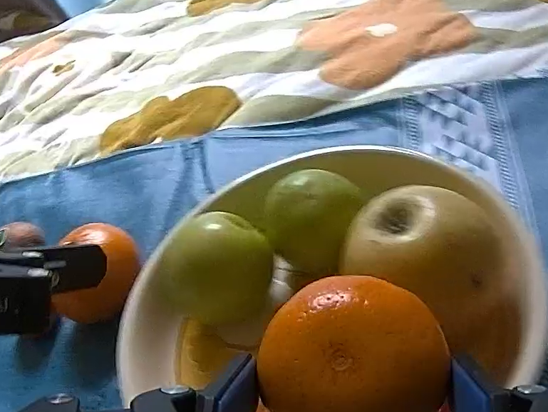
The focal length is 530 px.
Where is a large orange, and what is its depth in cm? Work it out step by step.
Position in the image: (355, 355)
Edge pixels: (257, 369), (449, 369)
Apparent size = 449 - 257 = 192 px
Physical size ≈ 4.7 cm
Depth = focal length · physical size / apparent size = 530 · 4.7 / 192 = 13.0 cm
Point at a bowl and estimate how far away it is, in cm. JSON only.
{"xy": [161, 348], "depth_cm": 25.8}
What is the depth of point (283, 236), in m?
0.263
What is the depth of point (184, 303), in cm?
25.5
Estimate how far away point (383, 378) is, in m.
0.120
